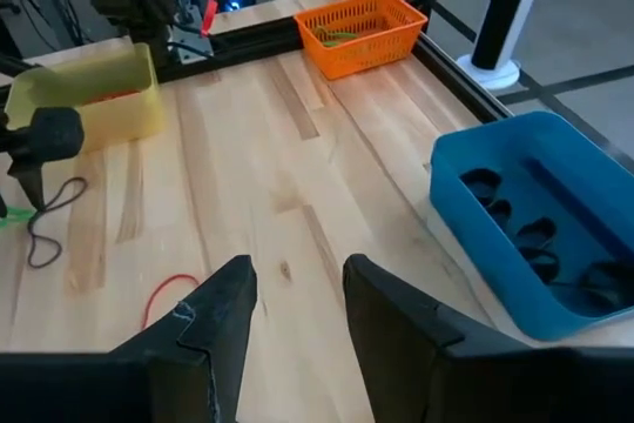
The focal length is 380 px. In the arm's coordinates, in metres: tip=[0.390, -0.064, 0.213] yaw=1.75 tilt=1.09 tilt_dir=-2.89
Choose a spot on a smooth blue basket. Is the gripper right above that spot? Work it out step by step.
Smooth blue basket: at (566, 183)
Where the gripper would land: below the picture
Offset right in the picture ≈ 0.246 m
Offset up in the picture ≈ 0.197 m
Picture right, in the arm's axes = (cos(yaw), sin(yaw)) = (cos(1.75), sin(1.75)) = (-0.178, 0.984)
Picture up, in the arm's axes = (-sin(yaw), cos(yaw)) = (-0.984, -0.178)
Move = offset right × picture right + offset up × picture up = 0.246 × (-0.178, 0.984) + 0.197 × (-0.984, -0.178) = (-0.238, 0.207) m
New position = tip + move = (0.390, -0.064) + (-0.238, 0.207) = (0.152, 0.143) m
Distance to move = √((-0.238)² + 0.207²) = 0.315 m
Lined up (within 0.02 m)? 0.315 ≥ 0.02, so no
